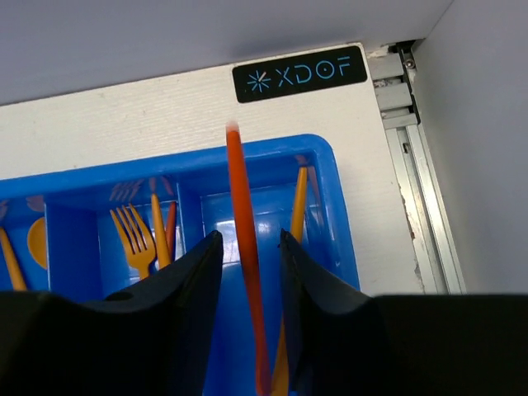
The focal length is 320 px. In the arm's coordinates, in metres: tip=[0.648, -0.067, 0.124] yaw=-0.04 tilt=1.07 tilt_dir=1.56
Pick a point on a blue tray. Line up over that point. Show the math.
Blue tray: pixel (88, 268)
Where the gripper would land: (261, 247)
Gap right in the image ≈ -0.121 m
Gap up in the image ≈ -0.017 m
Image right, in the arm's axes = (cos(yaw), sin(yaw)) = (cos(-0.04), sin(-0.04)) = (0.999, -0.040)
Image up, in the arm's axes = (-sin(yaw), cos(yaw)) = (0.040, 0.999)
Move = gap right × image right + gap up × image up = -0.121 × (0.999, -0.040) + (-0.017) × (0.040, 0.999) = (-0.122, -0.012) m
New position = tip + move = (0.648, -0.067) + (-0.122, -0.012) = (0.526, -0.079) m
Distance to move = √((-0.122)² + (-0.012)²) = 0.123 m
Lined up to begin with (within 0.02 m)? 0.123 ≥ 0.02, so no
